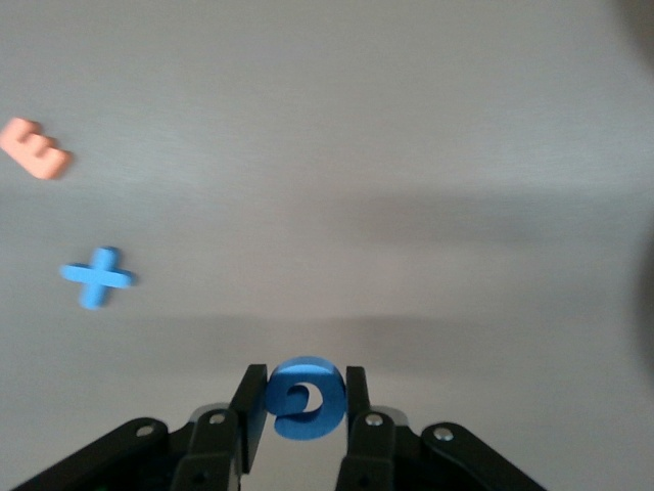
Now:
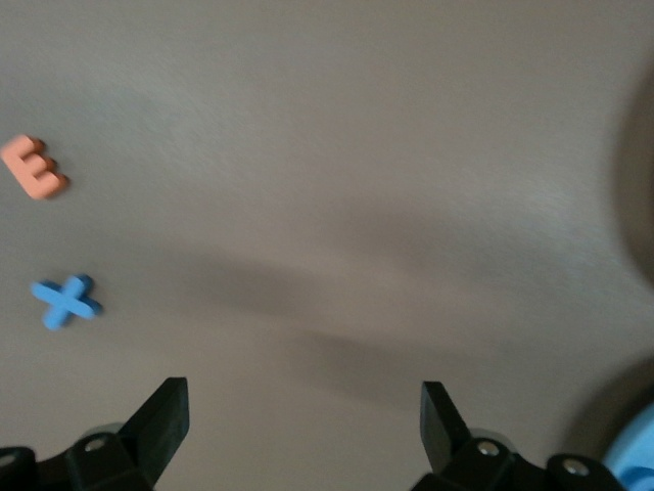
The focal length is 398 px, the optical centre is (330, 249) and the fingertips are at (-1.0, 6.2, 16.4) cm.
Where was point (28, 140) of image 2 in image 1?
[22, 123]
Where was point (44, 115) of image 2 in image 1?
[35, 97]
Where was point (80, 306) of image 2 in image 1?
[114, 277]
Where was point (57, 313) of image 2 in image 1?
[93, 290]
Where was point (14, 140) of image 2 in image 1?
[9, 125]
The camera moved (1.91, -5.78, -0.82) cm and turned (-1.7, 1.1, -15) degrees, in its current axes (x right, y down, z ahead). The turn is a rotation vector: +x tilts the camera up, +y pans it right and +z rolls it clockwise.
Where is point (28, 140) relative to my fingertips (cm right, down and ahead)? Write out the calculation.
Same point in image 1: (22, 123)
Lens distortion: small
Corrected for the turn = (22, 123) rotated by (1.7, -1.1, 15) degrees = (52, 29)
Shift in y = 29 - 140 = -111 px
Pixels from centre = 29 - 249 = -220 px
Depth = (focal length * move down - pixels from centre * move ahead) / shift = (398 * (-5.78) - (-220) * (-0.82)) / (-111) = (-2300.44 - 180.4) / (-111) = -2480.84 / (-111) = 22.3 cm
Right of the camera ~ -17.2 cm
Down from the camera ~ -6.2 cm
Offset = (right, down, depth) - fingertips = (-17.2, -6.2, 22.3) - (-1.0, 6.2, 16.4) = (-16.2, -12.4, 5.9) cm
If I closed now, would that point be between the fingertips? no
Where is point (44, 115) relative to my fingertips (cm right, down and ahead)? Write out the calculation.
Same point in image 1: (35, 97)
Lens distortion: small
Corrected for the turn = (35, 97) rotated by (1.7, -1.1, 15) degrees = (71, 7)
Shift in y = 7 - 115 = -108 px
Pixels from centre = 7 - 249 = -242 px
Depth = (focal length * move down - pixels from centre * move ahead) / shift = (398 * (-5.78) - (-242) * (-0.82)) / (-108) = (-2300.44 - 198.44) / (-108) = -2498.88 / (-108) = 23.1 cm
Right of the camera ~ -16.8 cm
Down from the camera ~ -7.9 cm
Offset = (right, down, depth) - fingertips = (-16.8, -7.9, 23.1) - (-1.0, 6.2, 16.4) = (-15.8, -14.1, 6.7) cm
If I closed now, would that point be between the fingertips? no
